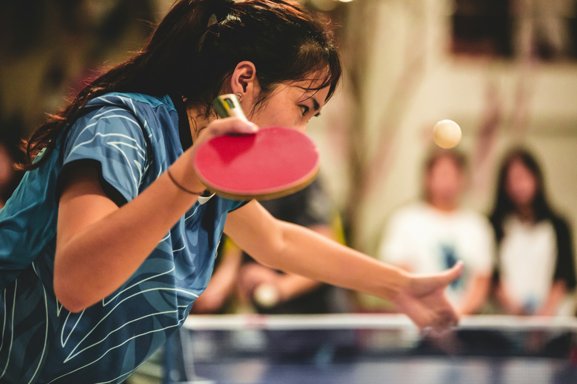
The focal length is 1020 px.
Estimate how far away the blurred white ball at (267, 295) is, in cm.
598.4
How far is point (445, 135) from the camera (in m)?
2.58
